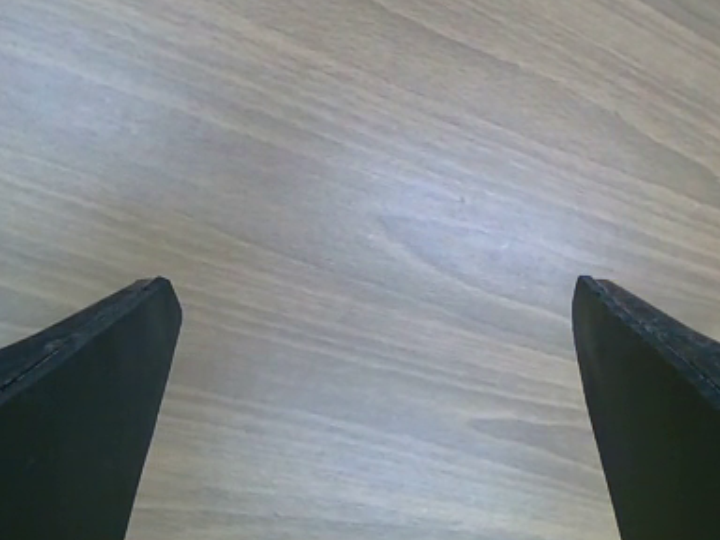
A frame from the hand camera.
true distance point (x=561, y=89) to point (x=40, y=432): 0.261 m.
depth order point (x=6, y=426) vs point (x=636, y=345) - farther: Point (x=636, y=345).
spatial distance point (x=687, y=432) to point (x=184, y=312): 0.204 m.
